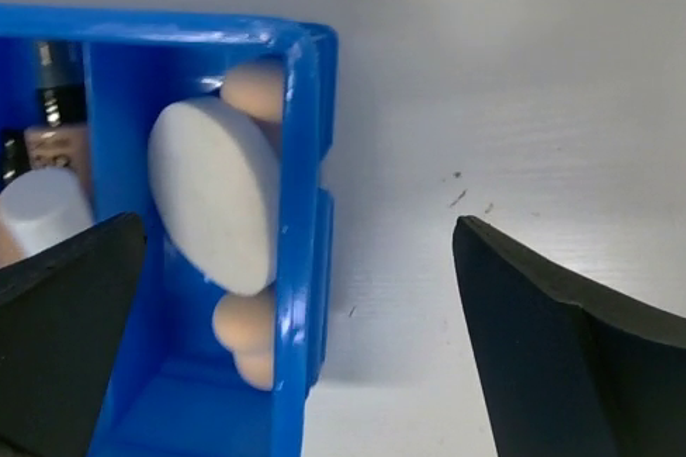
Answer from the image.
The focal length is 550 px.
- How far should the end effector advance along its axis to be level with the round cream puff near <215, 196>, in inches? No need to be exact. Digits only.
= 2
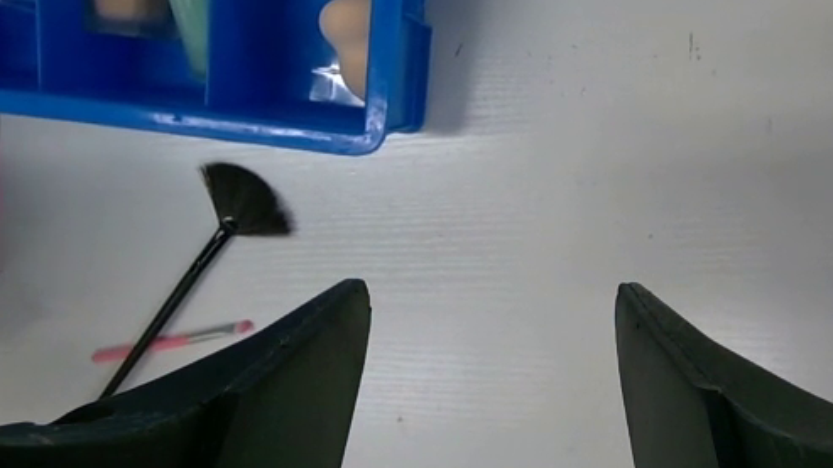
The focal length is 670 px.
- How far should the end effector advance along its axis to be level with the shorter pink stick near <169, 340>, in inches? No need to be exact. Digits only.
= 4
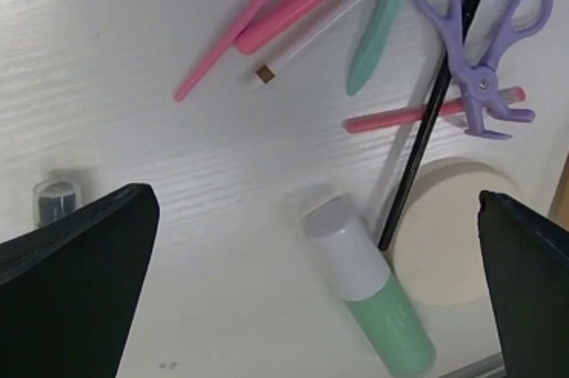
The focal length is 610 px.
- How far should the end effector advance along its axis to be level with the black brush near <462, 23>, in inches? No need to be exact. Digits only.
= 6
